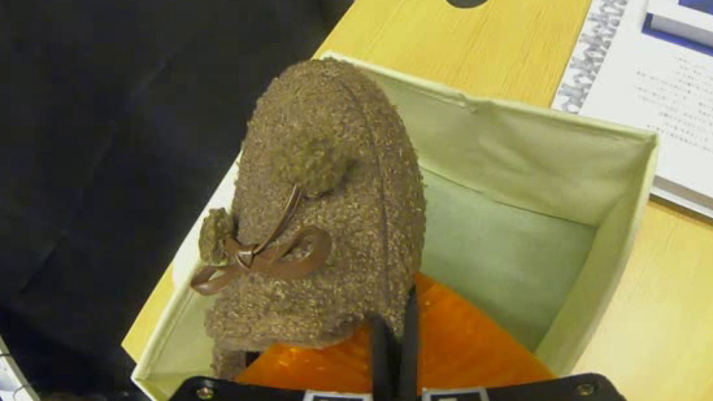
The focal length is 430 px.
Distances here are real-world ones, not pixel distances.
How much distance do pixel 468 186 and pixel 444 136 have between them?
0.289ft

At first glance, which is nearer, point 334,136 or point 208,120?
point 334,136

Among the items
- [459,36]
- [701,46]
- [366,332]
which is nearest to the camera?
[366,332]

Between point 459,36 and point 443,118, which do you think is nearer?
point 443,118

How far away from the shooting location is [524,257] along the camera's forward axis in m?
0.310

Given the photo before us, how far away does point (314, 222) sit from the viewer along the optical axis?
0.416ft

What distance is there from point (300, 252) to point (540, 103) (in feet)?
1.083

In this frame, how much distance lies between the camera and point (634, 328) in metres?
0.272

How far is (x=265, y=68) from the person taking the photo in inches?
35.16

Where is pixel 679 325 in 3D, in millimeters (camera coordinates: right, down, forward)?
(243, 132, 254)

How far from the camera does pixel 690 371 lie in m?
0.235

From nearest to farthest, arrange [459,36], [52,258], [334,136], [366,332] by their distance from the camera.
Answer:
[366,332] → [334,136] → [459,36] → [52,258]

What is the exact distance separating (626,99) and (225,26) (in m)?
0.755

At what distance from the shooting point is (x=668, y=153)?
23.1cm

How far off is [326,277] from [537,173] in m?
0.179

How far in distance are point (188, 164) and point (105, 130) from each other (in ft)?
0.734

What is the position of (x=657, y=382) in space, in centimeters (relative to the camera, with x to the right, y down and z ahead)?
(22.3, 18.5, 24.6)

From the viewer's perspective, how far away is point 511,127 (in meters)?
0.208

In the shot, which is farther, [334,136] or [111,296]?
[111,296]

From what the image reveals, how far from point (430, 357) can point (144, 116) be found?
0.825m

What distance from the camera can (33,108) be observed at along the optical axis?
0.578 meters

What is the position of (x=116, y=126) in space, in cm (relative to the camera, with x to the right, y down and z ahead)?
(-47.3, -13.8, 73.1)

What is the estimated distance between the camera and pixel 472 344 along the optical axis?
4.04 inches
